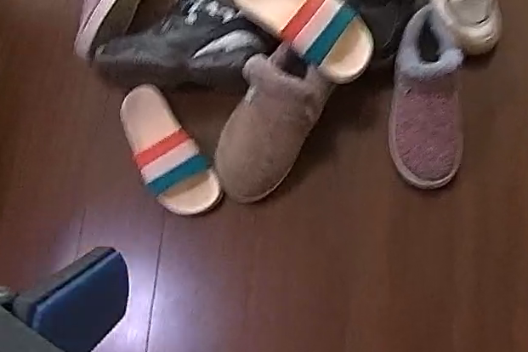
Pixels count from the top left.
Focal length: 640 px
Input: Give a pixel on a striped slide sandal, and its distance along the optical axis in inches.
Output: [170, 153], 36.8 inches
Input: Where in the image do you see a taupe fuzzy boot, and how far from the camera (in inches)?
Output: [268, 130], 33.7 inches
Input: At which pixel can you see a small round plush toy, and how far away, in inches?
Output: I can't spot any small round plush toy.
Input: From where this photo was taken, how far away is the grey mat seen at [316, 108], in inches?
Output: I'd need a view that shows the grey mat, and this one doesn't.
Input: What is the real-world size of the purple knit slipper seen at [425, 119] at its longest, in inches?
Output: 10.6 inches
